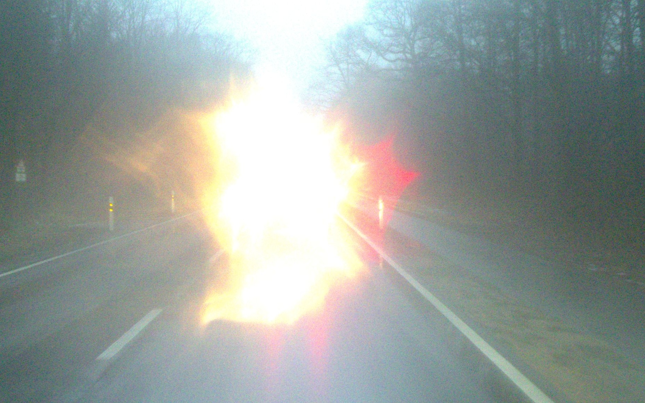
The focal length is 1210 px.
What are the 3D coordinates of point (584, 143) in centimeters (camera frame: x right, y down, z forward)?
(779, -171, 3599)

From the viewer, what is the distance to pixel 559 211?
41130 mm

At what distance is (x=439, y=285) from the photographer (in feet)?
60.9

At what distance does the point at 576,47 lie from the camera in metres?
36.6

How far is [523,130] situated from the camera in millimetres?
56308

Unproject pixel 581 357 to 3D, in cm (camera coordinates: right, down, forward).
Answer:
(236, 141, 1103)

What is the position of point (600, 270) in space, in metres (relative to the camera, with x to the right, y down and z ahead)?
(5.01, 1.24, 21.81)

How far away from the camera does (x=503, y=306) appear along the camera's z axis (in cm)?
1536

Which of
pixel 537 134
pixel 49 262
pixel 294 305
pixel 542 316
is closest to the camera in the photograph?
pixel 542 316

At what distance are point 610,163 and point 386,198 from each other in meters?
6.87

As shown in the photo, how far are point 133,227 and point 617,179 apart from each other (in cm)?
1476

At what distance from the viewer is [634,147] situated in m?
36.0

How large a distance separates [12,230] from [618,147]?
1984 cm

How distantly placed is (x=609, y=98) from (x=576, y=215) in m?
3.54

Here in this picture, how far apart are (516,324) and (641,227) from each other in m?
17.3

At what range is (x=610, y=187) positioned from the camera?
35.6 m

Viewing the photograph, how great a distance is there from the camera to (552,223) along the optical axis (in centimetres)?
4167

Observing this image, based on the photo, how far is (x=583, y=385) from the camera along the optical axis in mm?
9442

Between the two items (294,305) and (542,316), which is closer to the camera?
(542,316)

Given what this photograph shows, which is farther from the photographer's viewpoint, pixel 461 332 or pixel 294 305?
pixel 294 305

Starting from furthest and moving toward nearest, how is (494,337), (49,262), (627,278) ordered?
(49,262)
(627,278)
(494,337)

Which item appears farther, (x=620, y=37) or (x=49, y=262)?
(x=620, y=37)

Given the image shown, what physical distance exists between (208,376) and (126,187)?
94.6 ft
